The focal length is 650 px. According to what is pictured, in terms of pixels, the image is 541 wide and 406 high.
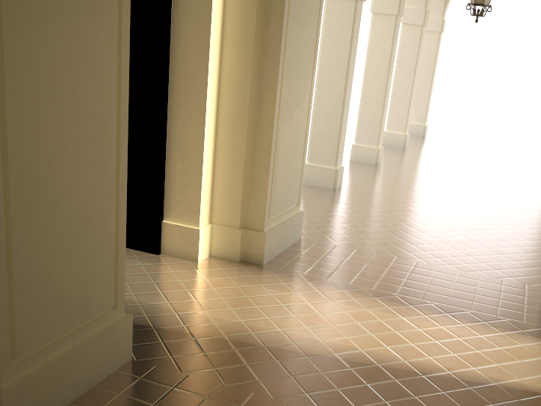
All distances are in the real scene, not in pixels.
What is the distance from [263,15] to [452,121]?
25.0 meters

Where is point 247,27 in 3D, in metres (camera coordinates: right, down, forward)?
(-0.25, -1.99, 7.81)

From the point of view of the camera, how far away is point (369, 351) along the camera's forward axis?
20.2 feet

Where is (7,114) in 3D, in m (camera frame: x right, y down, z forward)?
(-1.52, -0.50, 3.96)

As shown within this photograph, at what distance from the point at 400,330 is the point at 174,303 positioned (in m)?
2.40

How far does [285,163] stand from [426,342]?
3.21m

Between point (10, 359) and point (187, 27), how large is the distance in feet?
15.3

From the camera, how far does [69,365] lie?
189 inches

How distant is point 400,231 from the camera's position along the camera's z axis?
35.0 feet

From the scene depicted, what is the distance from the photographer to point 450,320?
713 cm

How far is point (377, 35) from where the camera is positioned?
16.3 m

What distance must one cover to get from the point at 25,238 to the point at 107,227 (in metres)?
0.89

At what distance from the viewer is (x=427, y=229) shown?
433 inches

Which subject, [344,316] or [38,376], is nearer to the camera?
[38,376]

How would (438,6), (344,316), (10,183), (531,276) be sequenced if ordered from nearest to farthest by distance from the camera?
(10,183), (344,316), (531,276), (438,6)

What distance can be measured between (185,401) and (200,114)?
387cm

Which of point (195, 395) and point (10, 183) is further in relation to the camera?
point (195, 395)

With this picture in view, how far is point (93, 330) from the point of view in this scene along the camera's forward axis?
5.10 metres

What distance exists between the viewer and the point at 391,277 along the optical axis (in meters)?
8.39

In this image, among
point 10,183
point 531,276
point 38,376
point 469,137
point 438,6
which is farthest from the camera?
point 469,137

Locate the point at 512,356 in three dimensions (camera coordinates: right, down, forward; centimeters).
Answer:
(245, 154, 635)

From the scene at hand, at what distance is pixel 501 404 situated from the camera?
17.7 feet

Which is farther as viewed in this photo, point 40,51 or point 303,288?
point 303,288
